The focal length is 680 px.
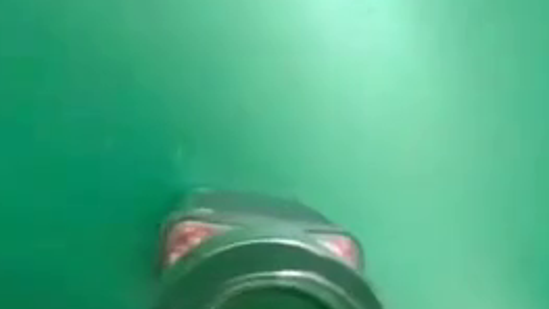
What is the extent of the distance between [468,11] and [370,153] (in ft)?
0.177

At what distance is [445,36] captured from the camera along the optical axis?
21.9cm

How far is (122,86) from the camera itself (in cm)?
20.9

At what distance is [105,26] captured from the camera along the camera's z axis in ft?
0.681

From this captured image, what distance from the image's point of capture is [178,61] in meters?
0.210

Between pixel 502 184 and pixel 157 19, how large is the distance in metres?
0.121

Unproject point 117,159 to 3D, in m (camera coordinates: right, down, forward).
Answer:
(-0.048, 0.002, 0.210)

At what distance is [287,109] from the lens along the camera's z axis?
21.4 cm

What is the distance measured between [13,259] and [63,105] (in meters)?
0.050

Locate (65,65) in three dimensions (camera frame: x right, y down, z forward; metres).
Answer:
(-0.062, -0.026, 0.207)

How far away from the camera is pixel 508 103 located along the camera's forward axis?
0.222 m

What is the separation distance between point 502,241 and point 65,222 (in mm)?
142

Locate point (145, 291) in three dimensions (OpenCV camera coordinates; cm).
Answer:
(-4.1, 4.4, 21.2)

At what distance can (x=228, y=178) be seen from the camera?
0.213m

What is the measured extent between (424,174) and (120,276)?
4.05 inches

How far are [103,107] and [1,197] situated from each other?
4.2 cm

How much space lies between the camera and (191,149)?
212mm

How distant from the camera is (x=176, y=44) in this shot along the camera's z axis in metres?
0.210
